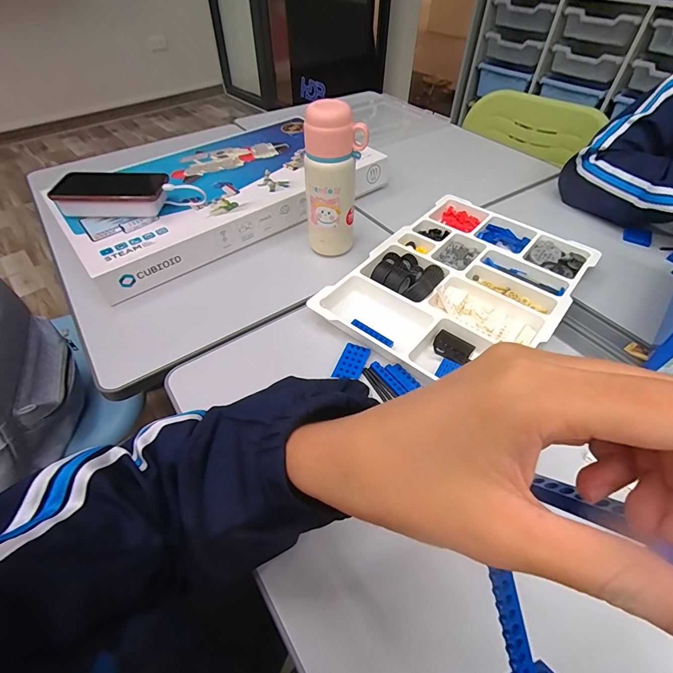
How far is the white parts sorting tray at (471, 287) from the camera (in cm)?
53.4
